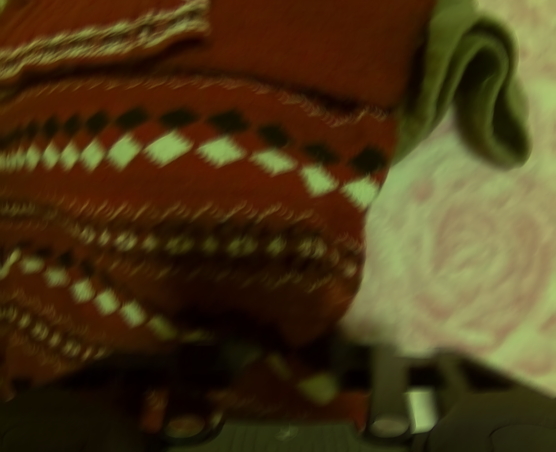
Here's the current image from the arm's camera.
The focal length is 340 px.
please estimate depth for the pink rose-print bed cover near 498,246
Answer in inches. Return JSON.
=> {"estimate_in": 6.1}
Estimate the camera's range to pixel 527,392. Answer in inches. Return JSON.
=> {"estimate_in": 2.2}
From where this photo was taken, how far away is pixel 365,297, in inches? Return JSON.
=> {"estimate_in": 6.4}
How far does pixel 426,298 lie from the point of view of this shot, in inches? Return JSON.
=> {"estimate_in": 6.2}
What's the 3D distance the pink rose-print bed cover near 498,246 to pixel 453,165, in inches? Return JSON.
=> {"estimate_in": 2.0}
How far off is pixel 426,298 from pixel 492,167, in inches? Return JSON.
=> {"estimate_in": 3.3}
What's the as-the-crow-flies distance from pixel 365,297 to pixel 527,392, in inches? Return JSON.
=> {"estimate_in": 4.3}
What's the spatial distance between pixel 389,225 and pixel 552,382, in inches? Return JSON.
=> {"estimate_in": 5.1}
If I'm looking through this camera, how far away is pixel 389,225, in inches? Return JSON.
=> {"estimate_in": 6.7}
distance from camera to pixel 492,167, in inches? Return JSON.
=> {"estimate_in": 6.5}
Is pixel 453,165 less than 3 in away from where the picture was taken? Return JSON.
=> {"estimate": false}
